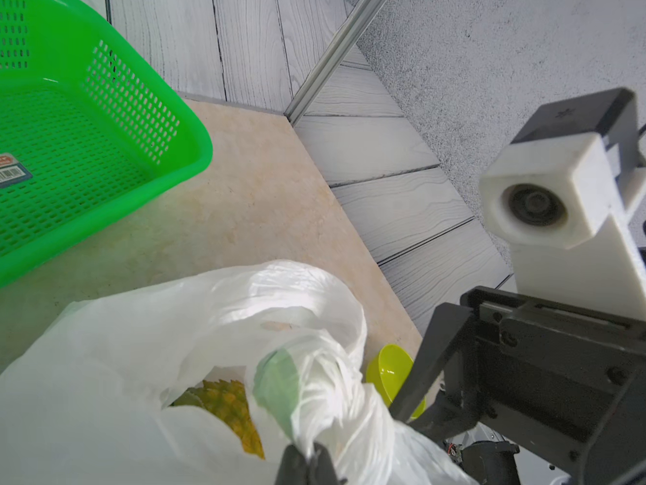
Input: Estimate the camera's range to the spot at pixel x=68, y=196.
Output: Around 0.35 metres.
Input: how far between the spot at pixel x=123, y=47 and the spot at pixel x=9, y=32
Output: About 0.11 metres apart.
Input: Is the spot at pixel x=42, y=91 at less than 0.17 metres from the camera?
Output: No
Input: What's the distance to the spot at pixel x=545, y=294 from the camera position?
Output: 0.15 metres.
Input: Find the difference in distance from the camera, the spot at pixel x=123, y=47 versus the spot at pixel x=469, y=349.
Output: That's about 0.23 metres.
